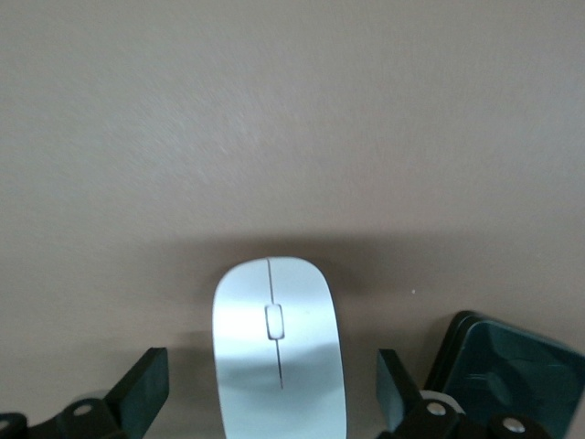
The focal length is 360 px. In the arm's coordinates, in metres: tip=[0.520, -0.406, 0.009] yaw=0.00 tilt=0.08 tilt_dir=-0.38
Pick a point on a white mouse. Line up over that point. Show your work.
White mouse: at (277, 357)
Going straight down, the gripper lands at: (273, 357)
Offset right in the picture ≈ 0.001 m
Offset up in the picture ≈ 0.002 m
Picture right, in the arm's axes = (cos(yaw), sin(yaw)) = (cos(0.00), sin(0.00)) = (1.000, 0.000)
Picture up, in the arm's axes = (-sin(yaw), cos(yaw)) = (0.000, 1.000)
Move = offset right × picture right + offset up × picture up = 0.001 × (1.000, 0.000) + 0.002 × (0.000, 1.000) = (0.001, 0.002) m
Target = tip + move = (0.520, -0.406) + (0.001, 0.002) = (0.521, -0.404) m
Length of the move = √(0.001² + 0.002²) = 0.002 m
Lined up before the move (within 0.02 m)? 0.002 < 0.02, so yes
